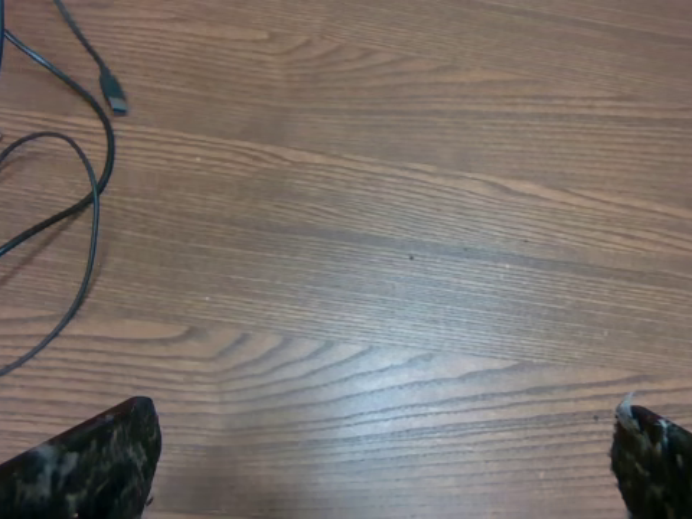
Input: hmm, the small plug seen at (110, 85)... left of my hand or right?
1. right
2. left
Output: 2. left
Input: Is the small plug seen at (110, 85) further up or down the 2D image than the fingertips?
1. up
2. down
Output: 1. up
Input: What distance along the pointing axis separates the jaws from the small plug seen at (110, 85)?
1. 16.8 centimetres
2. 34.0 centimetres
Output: 2. 34.0 centimetres
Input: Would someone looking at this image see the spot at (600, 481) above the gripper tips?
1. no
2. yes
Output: 1. no
